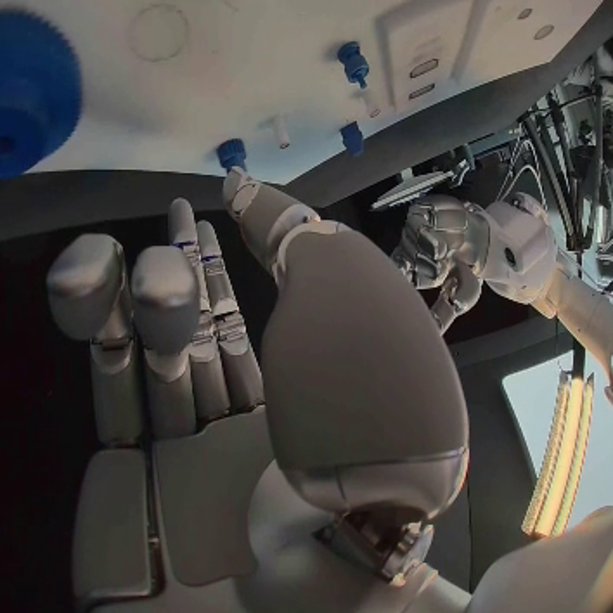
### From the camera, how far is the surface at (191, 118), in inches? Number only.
4.1

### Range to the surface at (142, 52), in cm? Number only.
5.1

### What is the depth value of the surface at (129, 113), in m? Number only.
0.073

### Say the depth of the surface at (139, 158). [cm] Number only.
10.9

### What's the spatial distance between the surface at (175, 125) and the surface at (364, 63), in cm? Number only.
11.1

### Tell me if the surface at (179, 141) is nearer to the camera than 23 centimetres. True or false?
true

